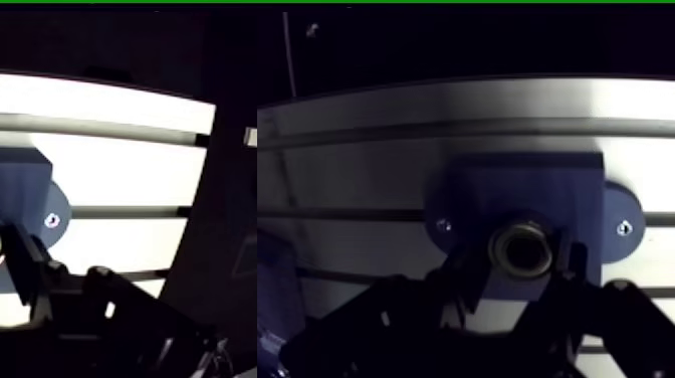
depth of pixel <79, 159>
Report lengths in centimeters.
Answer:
The estimated depth of pixel <79, 159> from the camera is 18.8 cm.
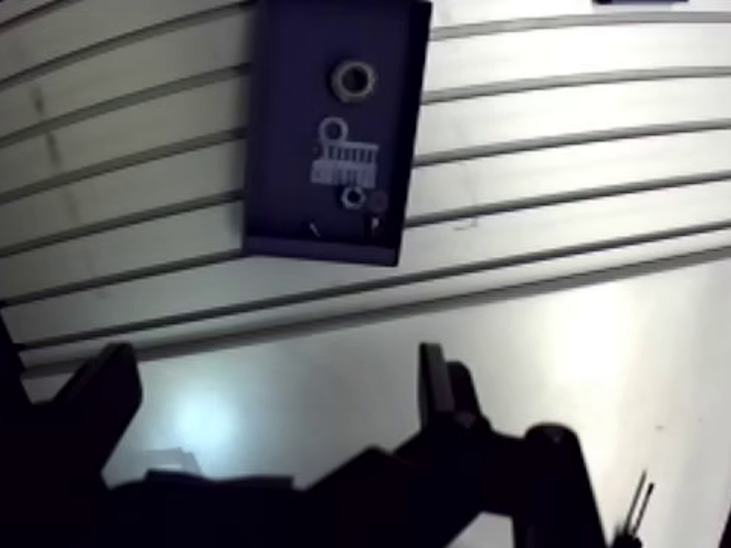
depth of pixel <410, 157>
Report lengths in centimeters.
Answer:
The estimated depth of pixel <410, 157> from the camera is 44.0 cm.
